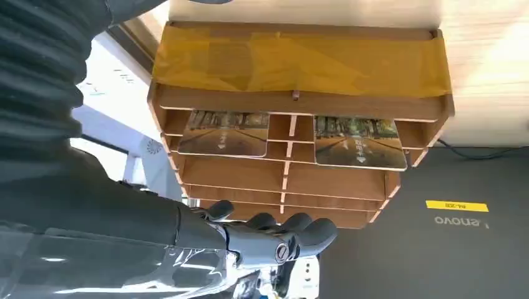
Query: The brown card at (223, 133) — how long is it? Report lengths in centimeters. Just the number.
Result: 5.3
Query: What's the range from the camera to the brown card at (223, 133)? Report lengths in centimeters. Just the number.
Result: 17.1
